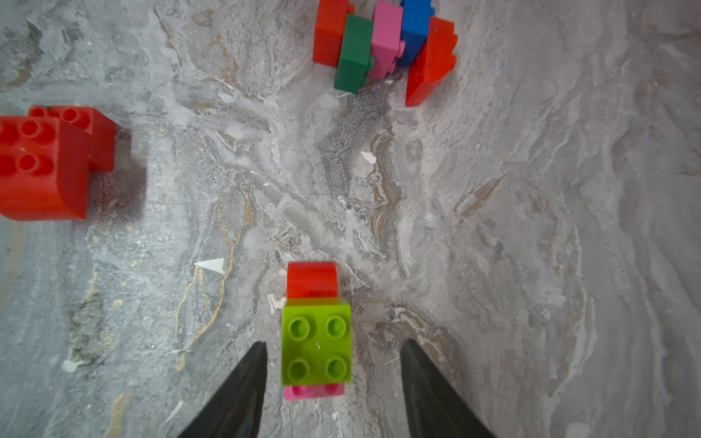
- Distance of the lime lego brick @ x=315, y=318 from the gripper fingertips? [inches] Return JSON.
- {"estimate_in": 0.7}
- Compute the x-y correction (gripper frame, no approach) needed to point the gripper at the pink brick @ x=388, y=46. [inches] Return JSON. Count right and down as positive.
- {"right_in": 1.3, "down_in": -4.3}
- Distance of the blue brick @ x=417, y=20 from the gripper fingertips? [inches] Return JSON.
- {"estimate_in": 7.7}
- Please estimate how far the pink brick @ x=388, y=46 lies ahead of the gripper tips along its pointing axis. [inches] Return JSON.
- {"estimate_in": 5.1}
